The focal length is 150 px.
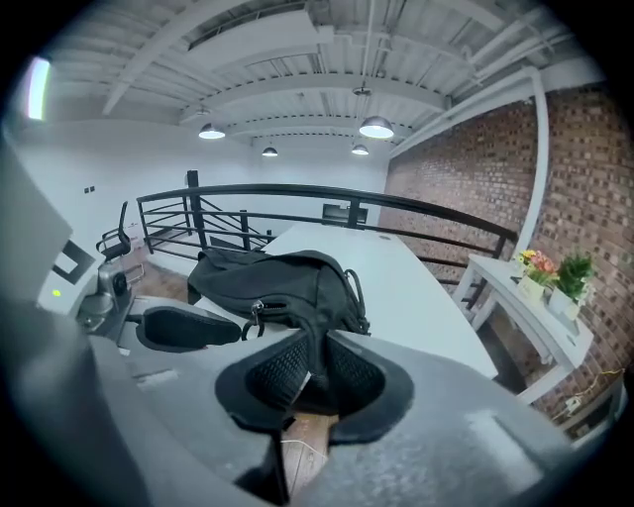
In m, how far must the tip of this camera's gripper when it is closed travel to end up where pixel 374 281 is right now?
0.328

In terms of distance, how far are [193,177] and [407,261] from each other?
343.4cm

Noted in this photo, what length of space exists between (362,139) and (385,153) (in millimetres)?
1089

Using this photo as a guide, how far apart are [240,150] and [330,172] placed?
3.608 m

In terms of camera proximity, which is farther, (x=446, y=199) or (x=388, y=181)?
(x=388, y=181)

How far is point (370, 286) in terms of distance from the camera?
0.371 meters

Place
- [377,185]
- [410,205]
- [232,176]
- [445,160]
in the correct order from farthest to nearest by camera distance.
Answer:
[377,185] → [232,176] → [445,160] → [410,205]

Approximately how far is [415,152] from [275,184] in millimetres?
3976

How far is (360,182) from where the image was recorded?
558.4cm

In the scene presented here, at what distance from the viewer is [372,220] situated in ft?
20.828

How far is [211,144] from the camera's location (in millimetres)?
3381

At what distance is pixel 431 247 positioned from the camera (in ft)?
7.501

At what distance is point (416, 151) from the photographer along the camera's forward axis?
2.897 meters

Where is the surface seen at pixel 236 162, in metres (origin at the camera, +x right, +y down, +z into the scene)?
(-3.078, -3.442, 4.677)

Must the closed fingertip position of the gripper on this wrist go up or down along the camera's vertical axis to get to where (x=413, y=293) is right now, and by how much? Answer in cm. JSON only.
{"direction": "down", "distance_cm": 4.9}

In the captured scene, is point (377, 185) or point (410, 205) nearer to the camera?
point (410, 205)

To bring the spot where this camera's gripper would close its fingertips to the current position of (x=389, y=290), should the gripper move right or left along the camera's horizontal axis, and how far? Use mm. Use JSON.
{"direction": "right", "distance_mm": 189}

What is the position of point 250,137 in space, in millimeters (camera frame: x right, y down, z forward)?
(-2760, -4744, 4812)

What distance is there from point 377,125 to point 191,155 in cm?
454.5

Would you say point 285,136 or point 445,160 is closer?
point 445,160

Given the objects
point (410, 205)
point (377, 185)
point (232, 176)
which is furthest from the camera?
point (377, 185)

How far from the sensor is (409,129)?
305.3cm

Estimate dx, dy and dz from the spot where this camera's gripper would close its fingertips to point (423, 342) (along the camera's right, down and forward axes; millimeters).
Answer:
(199, 107, 113)

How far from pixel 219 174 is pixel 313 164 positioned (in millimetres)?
3494

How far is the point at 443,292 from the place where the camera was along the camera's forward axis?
352mm

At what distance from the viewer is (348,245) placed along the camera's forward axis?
0.620 meters

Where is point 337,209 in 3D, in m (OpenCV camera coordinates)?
(0.793, -1.962, 6.274)
